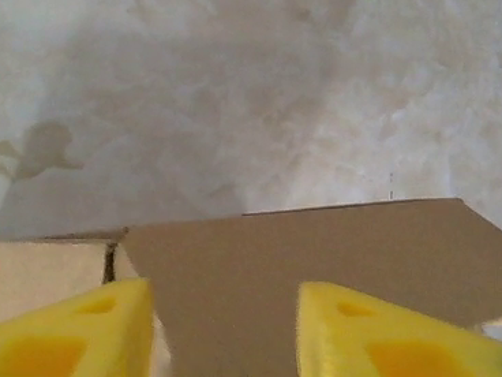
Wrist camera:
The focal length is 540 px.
> Hey, if the robot just pushed the gripper straight forward, would it end up more than 40 mm off from the box at 225,276?
Nope
> Would the fingertips move past the box at 225,276 with the gripper advancing 20 mm?
Nope
